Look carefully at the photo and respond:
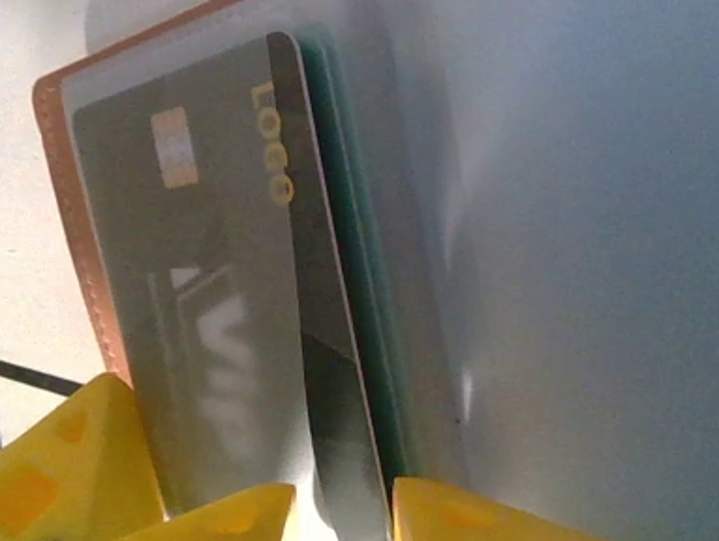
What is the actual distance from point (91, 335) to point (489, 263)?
0.09 m

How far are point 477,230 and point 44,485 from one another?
7.6 cm

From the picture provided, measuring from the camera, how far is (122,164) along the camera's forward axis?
11.1 centimetres

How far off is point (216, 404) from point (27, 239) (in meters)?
0.07

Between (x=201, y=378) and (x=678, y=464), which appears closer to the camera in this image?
(x=678, y=464)

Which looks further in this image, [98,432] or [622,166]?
[98,432]

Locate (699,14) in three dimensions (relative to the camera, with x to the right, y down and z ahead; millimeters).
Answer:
(36, -27, 80)

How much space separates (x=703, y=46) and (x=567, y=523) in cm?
5.9

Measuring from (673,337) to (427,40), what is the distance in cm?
4.8

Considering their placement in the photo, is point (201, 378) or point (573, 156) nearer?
point (573, 156)

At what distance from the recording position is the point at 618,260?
8.7cm

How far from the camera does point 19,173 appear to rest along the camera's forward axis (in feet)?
0.50

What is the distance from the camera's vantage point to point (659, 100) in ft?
0.27

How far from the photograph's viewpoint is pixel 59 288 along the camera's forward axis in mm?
152

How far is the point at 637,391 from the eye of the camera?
0.09 metres

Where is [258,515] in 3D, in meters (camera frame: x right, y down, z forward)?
(-0.011, 0.026, 0.080)

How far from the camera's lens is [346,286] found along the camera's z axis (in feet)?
0.32

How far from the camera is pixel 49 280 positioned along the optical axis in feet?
0.50

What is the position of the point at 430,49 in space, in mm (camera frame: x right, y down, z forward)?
(9, -29, 97)

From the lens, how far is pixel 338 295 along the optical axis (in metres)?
0.10
